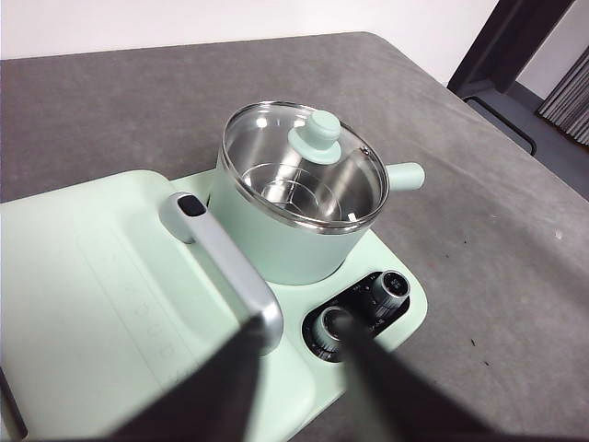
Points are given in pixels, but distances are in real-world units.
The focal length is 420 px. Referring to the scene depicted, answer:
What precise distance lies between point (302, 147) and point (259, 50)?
51.1 cm

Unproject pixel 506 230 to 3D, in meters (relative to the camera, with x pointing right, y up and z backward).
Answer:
(0.321, -0.014, -0.658)

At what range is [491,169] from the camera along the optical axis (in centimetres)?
76.7

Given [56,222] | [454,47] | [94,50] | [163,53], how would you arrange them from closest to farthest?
[56,222]
[94,50]
[163,53]
[454,47]

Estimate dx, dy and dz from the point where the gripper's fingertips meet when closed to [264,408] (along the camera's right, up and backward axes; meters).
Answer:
(-0.025, -0.093, -0.153)

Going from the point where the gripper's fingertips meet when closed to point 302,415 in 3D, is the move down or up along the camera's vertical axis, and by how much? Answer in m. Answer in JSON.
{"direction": "down", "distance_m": 0.101}

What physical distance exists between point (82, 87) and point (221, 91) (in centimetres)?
19.2

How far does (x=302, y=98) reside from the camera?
28.24 inches

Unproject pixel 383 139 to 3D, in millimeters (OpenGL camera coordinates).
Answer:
(141, 141, -719)

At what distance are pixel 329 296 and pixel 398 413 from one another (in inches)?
12.63

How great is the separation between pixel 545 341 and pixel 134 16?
0.716 metres

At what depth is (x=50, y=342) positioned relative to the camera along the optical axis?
262mm

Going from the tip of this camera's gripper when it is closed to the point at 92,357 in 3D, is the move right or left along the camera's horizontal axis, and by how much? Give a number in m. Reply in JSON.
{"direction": "left", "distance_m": 0.132}

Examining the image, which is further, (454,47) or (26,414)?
(454,47)

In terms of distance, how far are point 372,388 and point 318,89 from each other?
0.729 metres

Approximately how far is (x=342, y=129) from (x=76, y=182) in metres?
0.290

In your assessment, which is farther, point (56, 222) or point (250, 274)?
point (56, 222)

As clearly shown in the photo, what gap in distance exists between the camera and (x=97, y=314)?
282 millimetres

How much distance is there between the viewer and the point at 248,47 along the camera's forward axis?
2.528 ft

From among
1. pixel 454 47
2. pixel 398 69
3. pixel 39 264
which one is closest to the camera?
pixel 39 264

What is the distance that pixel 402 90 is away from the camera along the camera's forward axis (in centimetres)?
86.6

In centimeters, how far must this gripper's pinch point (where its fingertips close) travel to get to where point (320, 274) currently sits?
26.7

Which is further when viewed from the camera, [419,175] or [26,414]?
[419,175]

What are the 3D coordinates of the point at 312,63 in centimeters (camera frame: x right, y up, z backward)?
(2.1, 30.6, -81.3)

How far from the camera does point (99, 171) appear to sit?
473mm

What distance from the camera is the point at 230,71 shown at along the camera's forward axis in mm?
697

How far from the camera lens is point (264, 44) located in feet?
2.624
